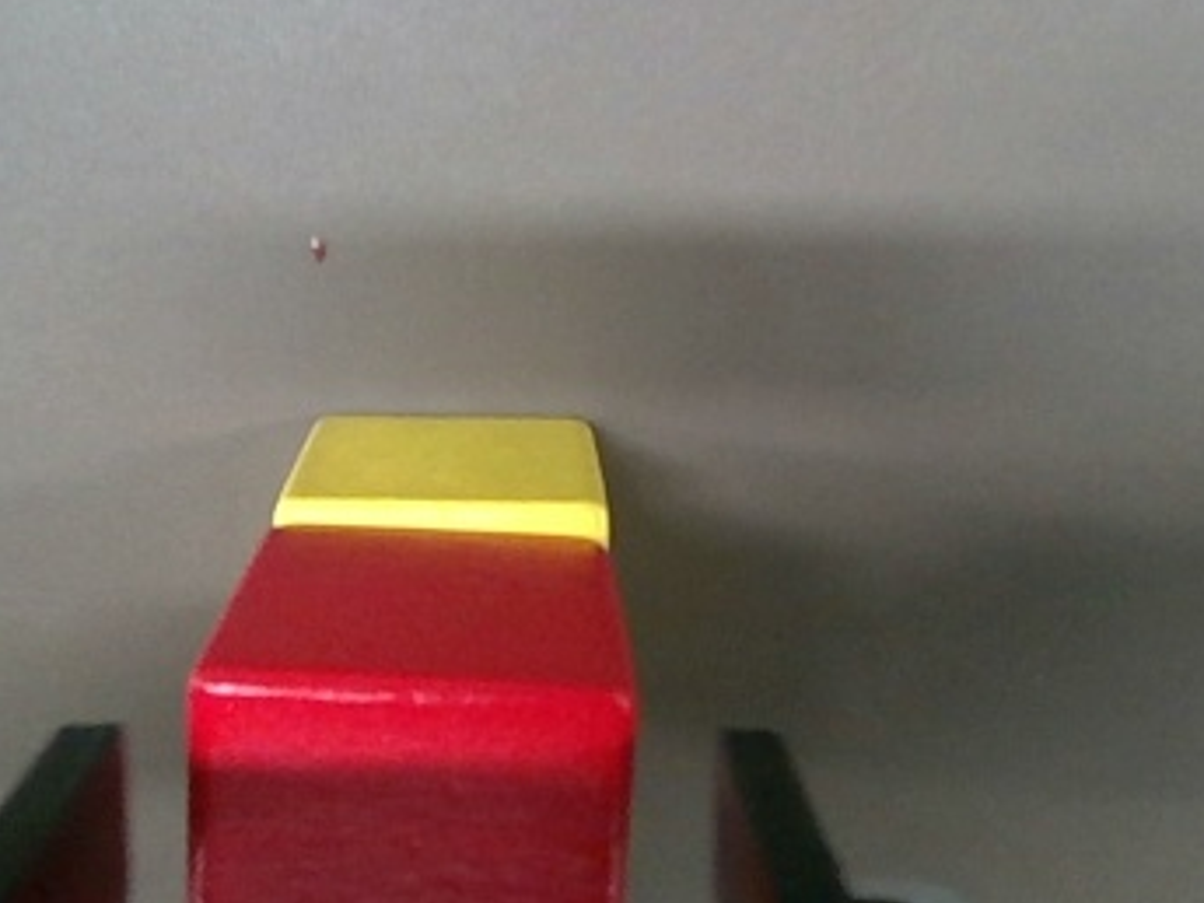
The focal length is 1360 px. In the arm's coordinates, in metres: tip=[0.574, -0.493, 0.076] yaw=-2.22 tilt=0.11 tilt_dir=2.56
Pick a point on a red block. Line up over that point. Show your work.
Red block: pixel (411, 698)
Where the gripper would land: (419, 786)
Offset right in the image ≈ 0.001 m
Offset up in the image ≈ 0.021 m
Image right, in the arm's axes = (cos(yaw), sin(yaw)) = (cos(-2.22), sin(-2.22)) = (-0.605, -0.797)
Image up, in the arm's axes = (-sin(yaw), cos(yaw)) = (0.797, -0.605)
Move = offset right × image right + offset up × image up = 0.001 × (-0.605, -0.797) + 0.021 × (0.797, -0.605) = (0.016, -0.014) m
Goal = tip + move = (0.574, -0.493) + (0.016, -0.014) = (0.590, -0.507) m
Distance to move = √(0.016² + (-0.014)²) = 0.021 m
Lined up before moving (within 0.02 m)? 0.021 ≥ 0.02, so no
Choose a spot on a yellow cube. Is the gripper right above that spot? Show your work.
Yellow cube: pixel (519, 477)
Where the gripper would land: (419, 786)
Offset right in the image ≈ 0.014 m
Offset up in the image ≈ 0.019 m
Image right, in the arm's axes = (cos(yaw), sin(yaw)) = (cos(-2.22), sin(-2.22)) = (-0.605, -0.797)
Image up, in the arm's axes = (-sin(yaw), cos(yaw)) = (0.797, -0.605)
Move = offset right × image right + offset up × image up = 0.014 × (-0.605, -0.797) + 0.019 × (0.797, -0.605) = (0.007, -0.023) m
Goal = tip + move = (0.574, -0.493) + (0.007, -0.023) = (0.581, -0.516) m
Distance to move = √(0.007² + (-0.023)²) = 0.024 m
Lined up (within 0.02 m)? 0.024 ≥ 0.02, so no
